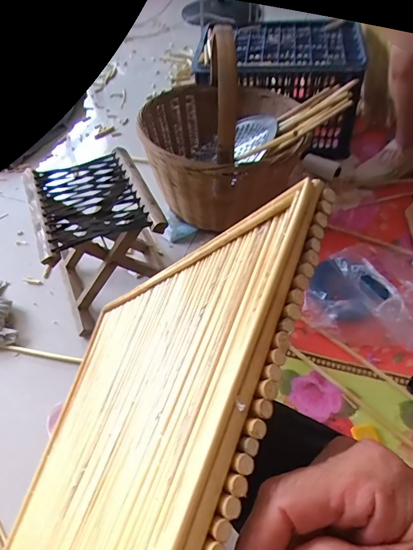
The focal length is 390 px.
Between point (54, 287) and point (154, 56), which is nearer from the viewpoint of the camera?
point (54, 287)

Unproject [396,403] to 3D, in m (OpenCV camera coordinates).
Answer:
(0.364, 0.247, 0.753)

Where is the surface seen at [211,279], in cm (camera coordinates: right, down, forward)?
(0.4, 0.3, 29.4)

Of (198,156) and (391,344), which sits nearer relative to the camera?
(391,344)

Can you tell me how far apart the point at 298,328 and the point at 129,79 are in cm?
112.1

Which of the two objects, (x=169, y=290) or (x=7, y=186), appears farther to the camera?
(x=7, y=186)

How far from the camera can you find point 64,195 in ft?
2.568

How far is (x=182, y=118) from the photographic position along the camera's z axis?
40.33 inches

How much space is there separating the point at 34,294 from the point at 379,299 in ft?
2.495

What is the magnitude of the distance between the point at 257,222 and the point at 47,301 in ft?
2.460

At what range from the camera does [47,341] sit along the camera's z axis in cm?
83.3

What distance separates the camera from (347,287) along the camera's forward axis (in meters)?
0.852

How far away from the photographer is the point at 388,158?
1100mm

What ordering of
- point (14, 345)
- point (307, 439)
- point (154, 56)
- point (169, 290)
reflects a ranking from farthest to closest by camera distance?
1. point (154, 56)
2. point (14, 345)
3. point (169, 290)
4. point (307, 439)

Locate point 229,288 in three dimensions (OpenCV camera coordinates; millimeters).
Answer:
(15, 9, 254)

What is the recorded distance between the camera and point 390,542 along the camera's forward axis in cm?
15.5

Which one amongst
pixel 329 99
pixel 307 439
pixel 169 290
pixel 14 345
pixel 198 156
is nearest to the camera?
pixel 307 439

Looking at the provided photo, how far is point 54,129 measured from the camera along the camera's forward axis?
1313 mm

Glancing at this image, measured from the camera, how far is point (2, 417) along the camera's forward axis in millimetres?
740

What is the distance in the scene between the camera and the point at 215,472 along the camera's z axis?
0.518ft

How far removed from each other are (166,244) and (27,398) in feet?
1.511

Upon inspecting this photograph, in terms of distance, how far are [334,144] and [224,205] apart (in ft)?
1.181

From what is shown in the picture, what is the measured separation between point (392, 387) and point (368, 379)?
0.044m
